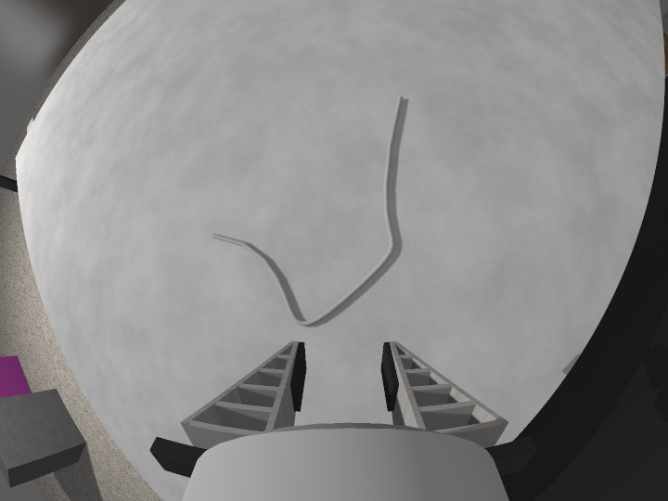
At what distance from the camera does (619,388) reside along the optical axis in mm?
263

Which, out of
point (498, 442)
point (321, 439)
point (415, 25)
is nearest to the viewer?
point (321, 439)

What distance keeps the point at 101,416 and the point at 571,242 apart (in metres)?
0.525

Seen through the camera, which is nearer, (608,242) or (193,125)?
(608,242)

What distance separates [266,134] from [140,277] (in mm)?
185

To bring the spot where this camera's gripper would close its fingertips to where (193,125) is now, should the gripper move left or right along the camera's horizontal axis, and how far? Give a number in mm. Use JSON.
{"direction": "left", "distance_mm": 148}

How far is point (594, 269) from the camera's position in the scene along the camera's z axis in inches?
6.70

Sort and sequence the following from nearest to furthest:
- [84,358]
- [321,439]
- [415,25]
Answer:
[321,439]
[415,25]
[84,358]

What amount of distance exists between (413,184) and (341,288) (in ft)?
0.306

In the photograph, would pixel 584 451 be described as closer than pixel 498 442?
No

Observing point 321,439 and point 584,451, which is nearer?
point 321,439

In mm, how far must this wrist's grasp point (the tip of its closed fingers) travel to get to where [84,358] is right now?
357

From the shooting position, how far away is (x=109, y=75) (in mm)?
322

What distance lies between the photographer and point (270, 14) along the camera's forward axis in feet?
0.872

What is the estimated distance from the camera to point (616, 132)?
0.576 feet

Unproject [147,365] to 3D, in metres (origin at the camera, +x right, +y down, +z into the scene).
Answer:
(-0.184, 0.113, 0.230)

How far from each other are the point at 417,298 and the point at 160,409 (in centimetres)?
26.1

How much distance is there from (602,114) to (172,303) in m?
0.460

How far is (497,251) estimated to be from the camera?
18.9 centimetres

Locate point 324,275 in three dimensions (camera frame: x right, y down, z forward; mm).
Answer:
(-7, 18, 210)

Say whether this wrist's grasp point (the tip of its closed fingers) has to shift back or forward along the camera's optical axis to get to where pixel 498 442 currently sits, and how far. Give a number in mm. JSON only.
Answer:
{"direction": "forward", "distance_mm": 59}

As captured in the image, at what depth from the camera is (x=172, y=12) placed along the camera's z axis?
1.041 feet

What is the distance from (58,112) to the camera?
0.355 metres

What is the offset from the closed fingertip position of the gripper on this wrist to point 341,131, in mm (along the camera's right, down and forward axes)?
(3, -139, 115)

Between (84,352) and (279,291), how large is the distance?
0.940 ft

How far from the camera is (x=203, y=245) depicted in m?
0.233

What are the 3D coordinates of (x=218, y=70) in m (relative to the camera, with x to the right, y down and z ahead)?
(-0.129, -0.201, 0.263)
